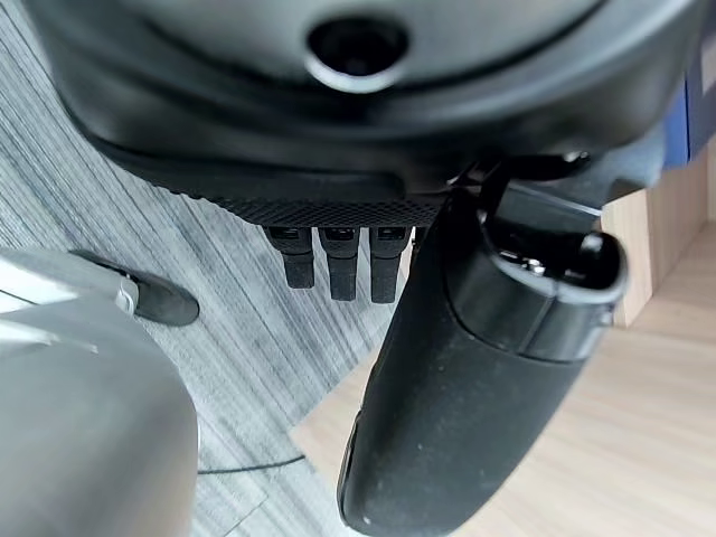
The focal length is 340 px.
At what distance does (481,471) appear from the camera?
0.211ft

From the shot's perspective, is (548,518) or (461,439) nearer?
(461,439)

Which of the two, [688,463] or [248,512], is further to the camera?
[248,512]

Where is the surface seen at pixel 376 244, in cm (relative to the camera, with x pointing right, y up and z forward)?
(0.1, 1.6, 14.1)

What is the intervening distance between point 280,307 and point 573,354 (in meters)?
0.615

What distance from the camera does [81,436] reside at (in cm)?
14.1

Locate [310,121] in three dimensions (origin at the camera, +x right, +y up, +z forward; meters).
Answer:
(-0.009, 0.022, 0.047)

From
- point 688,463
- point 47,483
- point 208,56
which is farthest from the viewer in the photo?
point 688,463

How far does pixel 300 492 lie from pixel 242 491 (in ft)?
0.426

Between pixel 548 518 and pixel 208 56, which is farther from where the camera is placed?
pixel 548 518

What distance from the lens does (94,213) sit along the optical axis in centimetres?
46.0

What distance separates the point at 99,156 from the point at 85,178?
1.36 inches

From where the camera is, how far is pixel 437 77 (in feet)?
0.143

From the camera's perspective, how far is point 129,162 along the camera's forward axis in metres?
0.057

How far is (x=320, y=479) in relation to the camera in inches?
29.46

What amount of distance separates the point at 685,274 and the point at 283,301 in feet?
1.971

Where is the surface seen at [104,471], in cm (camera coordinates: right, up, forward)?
(-10.7, -7.6, 13.6)

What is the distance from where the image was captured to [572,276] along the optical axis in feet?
0.171

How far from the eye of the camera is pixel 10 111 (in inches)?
15.74

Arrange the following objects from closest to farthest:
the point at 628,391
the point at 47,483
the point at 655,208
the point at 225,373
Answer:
1. the point at 47,483
2. the point at 628,391
3. the point at 655,208
4. the point at 225,373

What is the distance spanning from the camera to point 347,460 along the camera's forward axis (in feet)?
0.275

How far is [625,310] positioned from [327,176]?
46.4 cm
